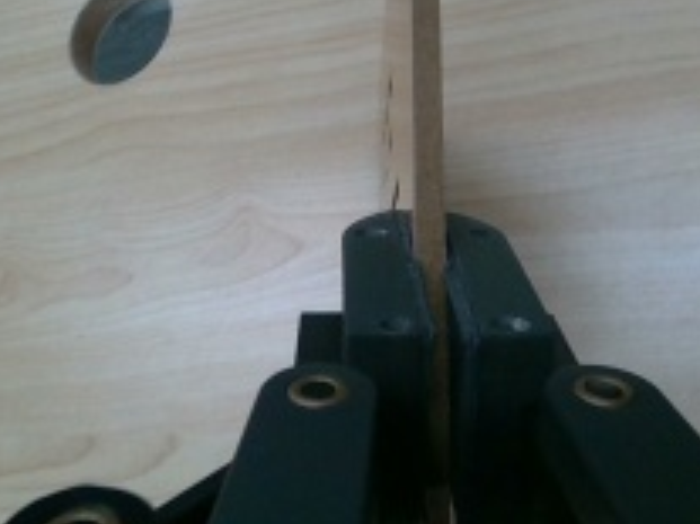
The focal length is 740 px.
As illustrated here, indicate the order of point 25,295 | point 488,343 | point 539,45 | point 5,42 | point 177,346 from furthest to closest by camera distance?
point 5,42, point 25,295, point 177,346, point 539,45, point 488,343

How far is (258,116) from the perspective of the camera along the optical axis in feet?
0.87

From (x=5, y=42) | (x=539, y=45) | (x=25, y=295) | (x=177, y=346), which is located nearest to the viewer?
(x=539, y=45)

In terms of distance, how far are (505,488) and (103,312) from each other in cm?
21.6

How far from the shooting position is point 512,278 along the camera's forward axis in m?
0.09

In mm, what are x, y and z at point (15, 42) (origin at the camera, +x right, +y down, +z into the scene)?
(-146, -96, 317)

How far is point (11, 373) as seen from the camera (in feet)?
0.91

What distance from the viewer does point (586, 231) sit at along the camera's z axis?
21.5 cm

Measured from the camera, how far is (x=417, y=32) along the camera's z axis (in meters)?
0.09

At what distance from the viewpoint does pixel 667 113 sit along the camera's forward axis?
21.4 centimetres

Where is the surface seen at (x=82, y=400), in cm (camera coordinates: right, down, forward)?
(-9.4, 4.9, 26.3)

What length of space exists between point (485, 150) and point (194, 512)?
18.2 cm

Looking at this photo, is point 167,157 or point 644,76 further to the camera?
point 167,157

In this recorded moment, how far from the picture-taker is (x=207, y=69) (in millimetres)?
277

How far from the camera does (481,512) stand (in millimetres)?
82

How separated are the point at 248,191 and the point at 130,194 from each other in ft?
0.17

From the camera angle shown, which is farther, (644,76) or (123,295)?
(123,295)

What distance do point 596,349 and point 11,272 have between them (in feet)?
0.72

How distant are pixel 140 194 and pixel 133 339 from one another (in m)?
0.05

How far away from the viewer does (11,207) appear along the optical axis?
0.30 m

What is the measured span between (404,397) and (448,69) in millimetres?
182

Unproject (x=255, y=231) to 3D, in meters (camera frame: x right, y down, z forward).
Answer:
(-0.032, -0.011, 0.254)

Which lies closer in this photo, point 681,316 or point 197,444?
point 681,316
